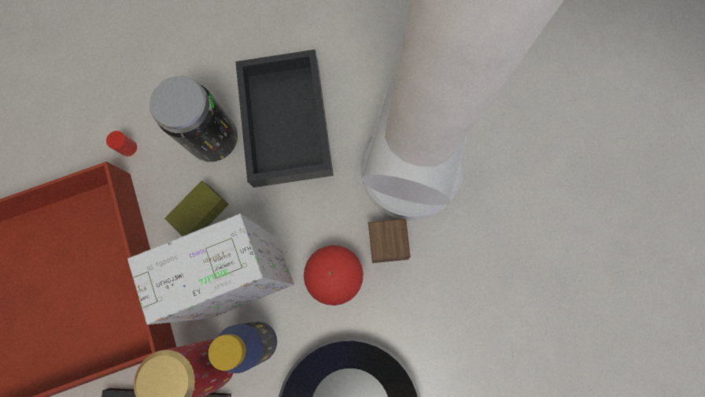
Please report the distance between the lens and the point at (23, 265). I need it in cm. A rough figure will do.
Around 58 centimetres
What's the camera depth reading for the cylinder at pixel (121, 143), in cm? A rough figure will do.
Around 58 centimetres
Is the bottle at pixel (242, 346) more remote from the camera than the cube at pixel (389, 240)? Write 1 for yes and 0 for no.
0
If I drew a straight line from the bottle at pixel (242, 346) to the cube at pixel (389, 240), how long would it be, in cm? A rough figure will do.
Around 18 centimetres
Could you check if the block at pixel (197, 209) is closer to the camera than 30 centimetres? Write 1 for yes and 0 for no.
0
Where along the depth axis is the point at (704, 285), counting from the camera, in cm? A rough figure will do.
Around 55 centimetres
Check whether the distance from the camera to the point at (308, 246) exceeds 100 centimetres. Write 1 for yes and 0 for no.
0
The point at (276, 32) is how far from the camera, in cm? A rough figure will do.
Around 63 centimetres
